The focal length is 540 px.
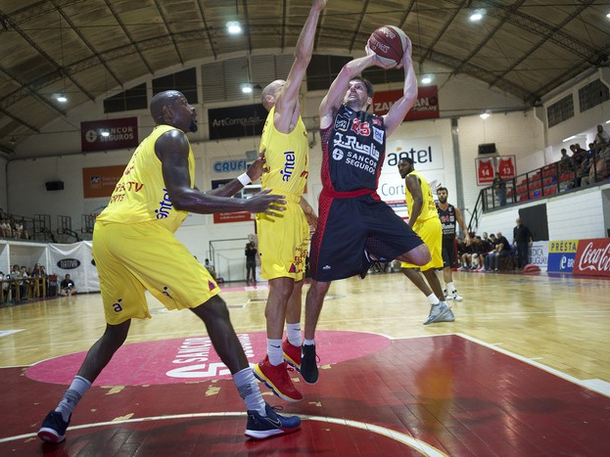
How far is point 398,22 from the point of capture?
23.4 metres

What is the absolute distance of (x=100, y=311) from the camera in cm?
1221

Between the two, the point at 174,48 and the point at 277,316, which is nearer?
the point at 277,316

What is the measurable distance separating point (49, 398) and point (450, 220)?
23.4 feet

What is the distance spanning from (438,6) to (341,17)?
4.62 meters

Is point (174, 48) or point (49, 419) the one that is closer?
point (49, 419)

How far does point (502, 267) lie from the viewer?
19478 millimetres

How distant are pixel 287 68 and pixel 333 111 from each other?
2493 cm

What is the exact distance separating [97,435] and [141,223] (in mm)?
1161

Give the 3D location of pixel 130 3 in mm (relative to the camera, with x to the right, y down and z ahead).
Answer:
(-6747, -8719, 20882)

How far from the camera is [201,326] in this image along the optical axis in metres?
7.88

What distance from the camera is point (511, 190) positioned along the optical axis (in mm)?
24382

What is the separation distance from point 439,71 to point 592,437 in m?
27.2

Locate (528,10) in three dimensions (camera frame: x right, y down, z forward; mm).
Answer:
(8224, -8042, 19852)

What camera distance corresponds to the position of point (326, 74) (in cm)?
2781

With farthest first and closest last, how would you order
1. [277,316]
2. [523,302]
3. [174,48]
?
[174,48] → [523,302] → [277,316]

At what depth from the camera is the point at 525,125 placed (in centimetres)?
2763

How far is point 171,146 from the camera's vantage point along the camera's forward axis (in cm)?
281

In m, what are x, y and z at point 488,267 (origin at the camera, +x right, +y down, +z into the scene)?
(6.94, 1.48, 20.42)

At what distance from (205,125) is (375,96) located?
29.6ft

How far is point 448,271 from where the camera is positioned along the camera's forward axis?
9.01 metres

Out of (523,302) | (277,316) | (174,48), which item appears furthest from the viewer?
(174,48)

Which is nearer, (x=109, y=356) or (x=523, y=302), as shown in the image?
(x=109, y=356)
